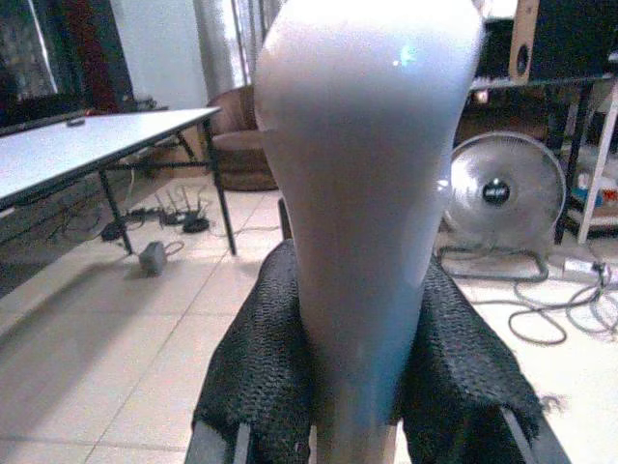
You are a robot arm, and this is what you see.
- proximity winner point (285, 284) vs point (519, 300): point (285, 284)
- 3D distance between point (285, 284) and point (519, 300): 141 cm
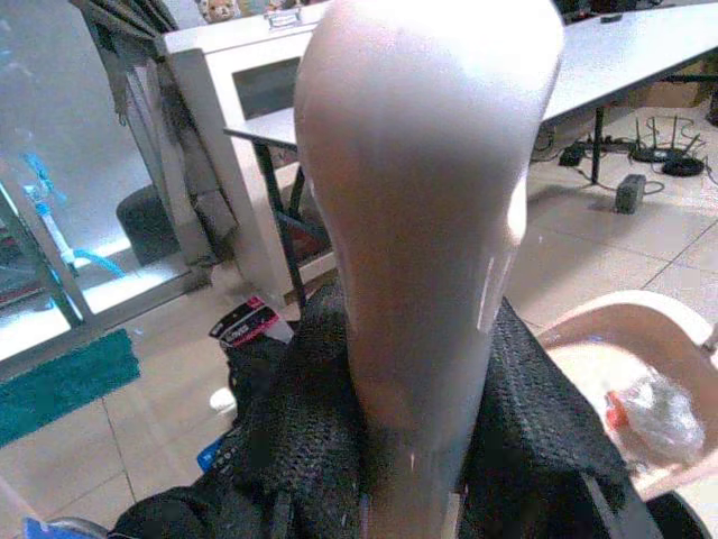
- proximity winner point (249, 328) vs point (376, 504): point (376, 504)
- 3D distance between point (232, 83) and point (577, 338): 110 cm
